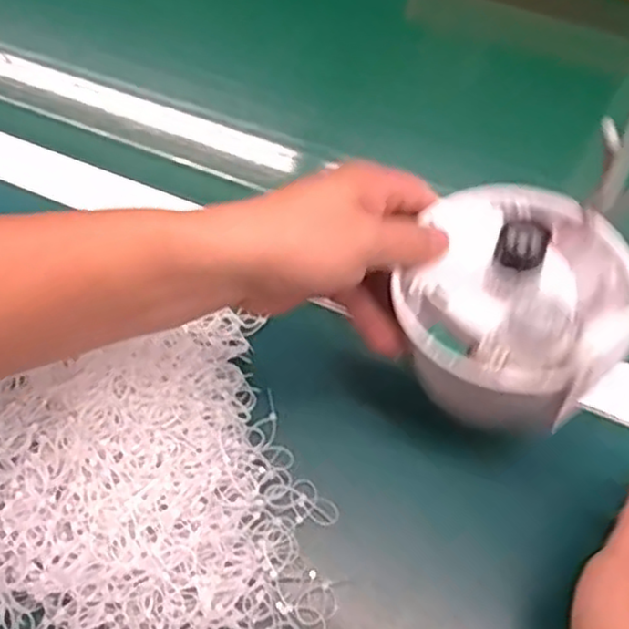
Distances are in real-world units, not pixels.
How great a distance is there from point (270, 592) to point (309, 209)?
0.661ft

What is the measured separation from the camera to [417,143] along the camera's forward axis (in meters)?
0.77

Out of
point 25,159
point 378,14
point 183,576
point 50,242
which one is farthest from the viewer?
point 378,14

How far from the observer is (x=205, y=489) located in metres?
0.38

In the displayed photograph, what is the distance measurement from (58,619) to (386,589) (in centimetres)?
17.5

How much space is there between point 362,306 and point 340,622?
0.551 feet

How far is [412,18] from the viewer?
2.370 ft

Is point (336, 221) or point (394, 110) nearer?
point (336, 221)

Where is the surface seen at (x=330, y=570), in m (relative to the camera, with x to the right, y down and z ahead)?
(0.007, 0.140, 0.388)

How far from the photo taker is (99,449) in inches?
15.03

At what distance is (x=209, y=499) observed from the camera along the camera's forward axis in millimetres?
380

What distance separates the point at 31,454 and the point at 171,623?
0.12 meters

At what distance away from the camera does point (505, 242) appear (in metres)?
0.34

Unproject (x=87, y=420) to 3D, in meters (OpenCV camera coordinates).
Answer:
(-0.130, 0.060, 0.387)

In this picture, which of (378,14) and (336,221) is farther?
(378,14)

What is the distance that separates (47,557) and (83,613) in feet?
0.11

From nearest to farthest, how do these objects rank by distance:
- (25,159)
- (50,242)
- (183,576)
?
(50,242)
(183,576)
(25,159)

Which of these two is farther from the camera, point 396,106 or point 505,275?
point 396,106

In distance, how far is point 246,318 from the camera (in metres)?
0.46

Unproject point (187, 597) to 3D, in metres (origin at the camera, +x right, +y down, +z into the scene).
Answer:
(-0.067, 0.146, 0.359)

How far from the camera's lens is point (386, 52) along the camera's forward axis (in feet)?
2.42

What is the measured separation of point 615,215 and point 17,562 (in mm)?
361

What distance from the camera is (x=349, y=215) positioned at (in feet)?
1.09
